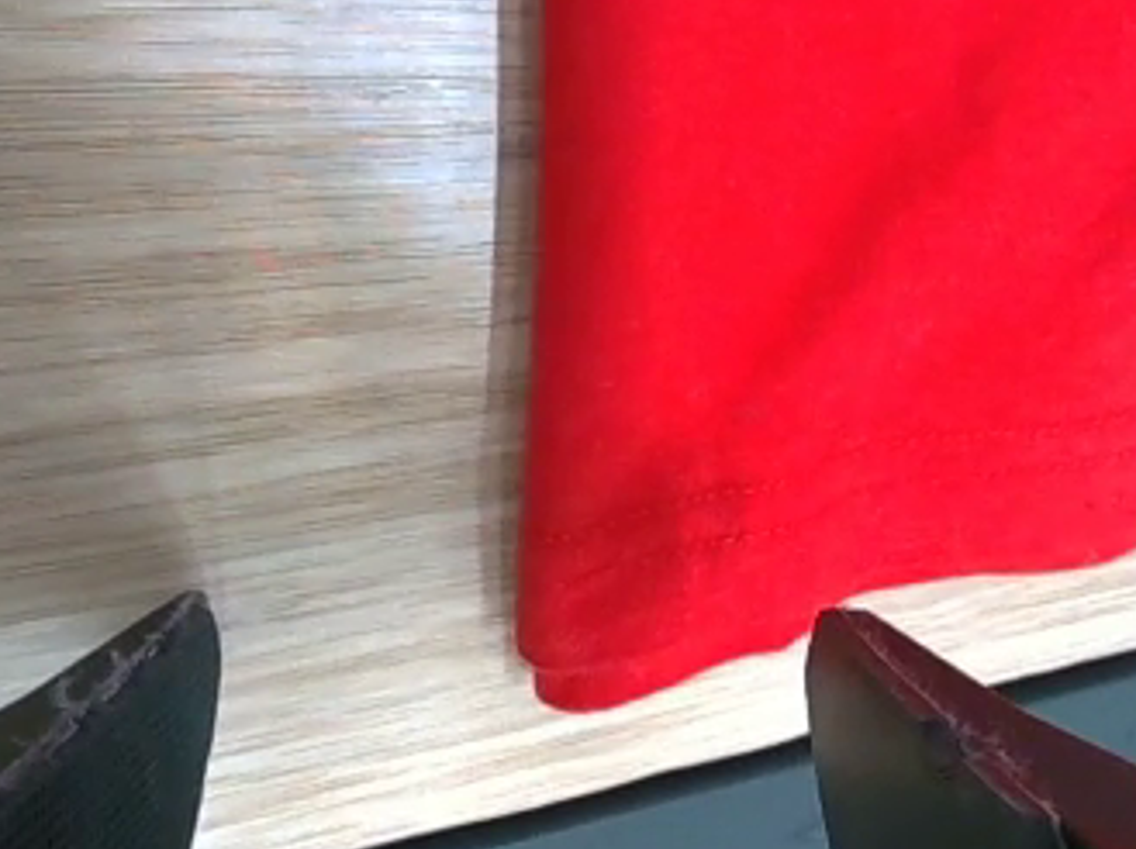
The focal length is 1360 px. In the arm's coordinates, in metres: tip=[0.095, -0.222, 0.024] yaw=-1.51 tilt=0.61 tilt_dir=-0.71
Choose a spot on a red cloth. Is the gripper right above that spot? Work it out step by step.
Red cloth: at (1092, 136)
Going straight down, the gripper lands at: (456, 568)
Gap right in the image ~ 0.089 m
Gap up in the image ~ 0.045 m
Image right, in the arm's axes = (cos(yaw), sin(yaw)) = (cos(-1.51), sin(-1.51)) = (0.061, -0.998)
Image up, in the arm's axes = (-sin(yaw), cos(yaw)) = (0.998, 0.061)
Move = gap right * image right + gap up * image up = 0.089 * (0.061, -0.998) + 0.045 * (0.998, 0.061) = (0.050, -0.086) m
New position = tip + move = (0.095, -0.222) + (0.050, -0.086) = (0.145, -0.308) m
Length of the move = sqrt(0.050**2 + (-0.086)**2) = 0.099 m
Lined up (within 0.02 m)? 0.099 >= 0.02, so no
